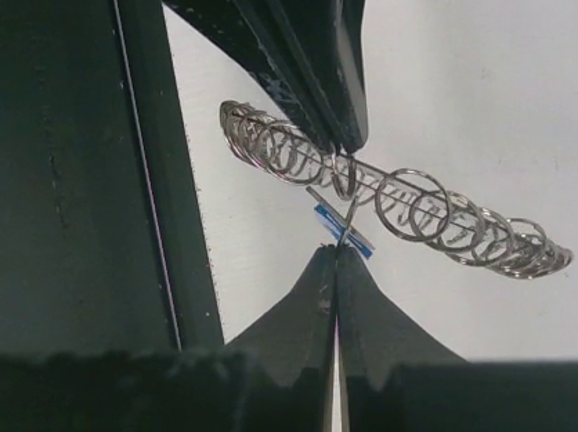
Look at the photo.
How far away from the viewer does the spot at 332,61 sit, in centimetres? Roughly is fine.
About 11 cm

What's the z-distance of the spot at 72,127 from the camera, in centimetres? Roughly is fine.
About 41 cm

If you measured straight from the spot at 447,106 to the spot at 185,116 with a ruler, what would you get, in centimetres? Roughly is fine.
About 19 cm

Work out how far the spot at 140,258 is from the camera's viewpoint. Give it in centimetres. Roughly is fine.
About 41 cm

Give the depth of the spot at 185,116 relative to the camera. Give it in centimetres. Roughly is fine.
About 40 cm

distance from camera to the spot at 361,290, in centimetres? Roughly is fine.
About 11 cm

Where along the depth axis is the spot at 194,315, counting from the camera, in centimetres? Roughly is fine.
About 41 cm

